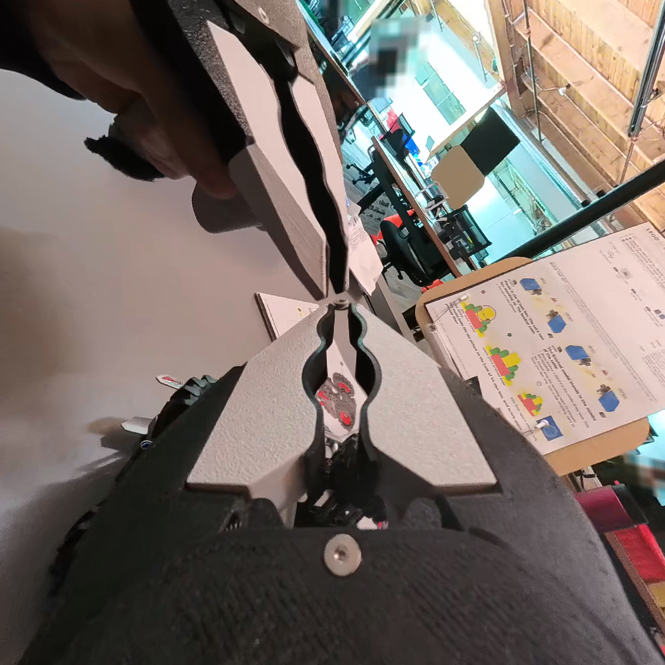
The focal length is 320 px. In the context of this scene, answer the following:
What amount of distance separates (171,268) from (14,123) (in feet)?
0.52

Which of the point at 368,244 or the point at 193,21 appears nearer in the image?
the point at 193,21

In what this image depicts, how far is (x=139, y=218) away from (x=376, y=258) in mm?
507

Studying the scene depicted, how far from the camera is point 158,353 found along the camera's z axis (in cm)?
26.0

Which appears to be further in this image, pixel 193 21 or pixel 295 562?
pixel 193 21

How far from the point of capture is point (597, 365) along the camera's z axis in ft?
1.55

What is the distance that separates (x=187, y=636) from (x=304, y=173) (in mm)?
161

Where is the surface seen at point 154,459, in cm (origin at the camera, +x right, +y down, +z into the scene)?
(-3.8, 2.7, 6.9)

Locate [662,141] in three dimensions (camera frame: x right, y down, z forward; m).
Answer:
(4.400, -2.540, 4.089)

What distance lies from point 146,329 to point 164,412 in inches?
6.02

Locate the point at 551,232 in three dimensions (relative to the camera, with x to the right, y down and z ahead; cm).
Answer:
(57.3, -26.1, 80.8)

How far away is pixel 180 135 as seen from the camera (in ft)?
0.42

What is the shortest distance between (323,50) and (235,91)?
344.2 centimetres

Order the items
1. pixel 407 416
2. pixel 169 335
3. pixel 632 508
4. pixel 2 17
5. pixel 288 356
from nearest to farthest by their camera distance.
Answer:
pixel 407 416
pixel 288 356
pixel 2 17
pixel 169 335
pixel 632 508

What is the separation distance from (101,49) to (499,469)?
0.19 meters

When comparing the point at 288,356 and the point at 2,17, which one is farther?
the point at 2,17

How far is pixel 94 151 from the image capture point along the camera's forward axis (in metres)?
0.18

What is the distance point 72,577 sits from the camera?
51 mm

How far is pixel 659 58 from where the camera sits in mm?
2953

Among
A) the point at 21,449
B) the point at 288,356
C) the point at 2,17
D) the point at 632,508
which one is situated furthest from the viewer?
the point at 632,508

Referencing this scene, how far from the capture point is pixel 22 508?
0.16 metres

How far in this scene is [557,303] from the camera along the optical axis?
0.52 m

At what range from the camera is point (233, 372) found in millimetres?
93
